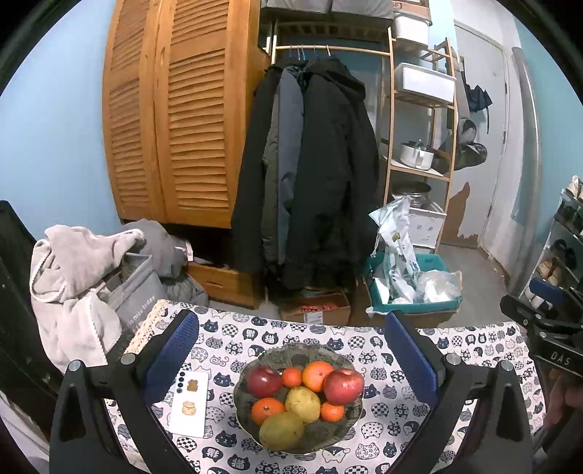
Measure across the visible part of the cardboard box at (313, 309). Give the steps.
Real span ≈ 29.8 cm
Endpoints: (280, 309), (350, 309)
Span in pixels = 350 - 280 = 70 px
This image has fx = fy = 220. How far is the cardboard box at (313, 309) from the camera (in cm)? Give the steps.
Depth = focal length · real span / span in pixels = 220 · 29.8 / 70 = 93.7 cm
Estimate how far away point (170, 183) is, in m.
0.780
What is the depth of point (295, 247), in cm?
67.2
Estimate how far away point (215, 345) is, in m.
0.478
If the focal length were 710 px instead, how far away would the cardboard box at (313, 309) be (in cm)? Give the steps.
Depth = focal length · real span / span in pixels = 710 · 29.8 / 70 = 302.3 cm
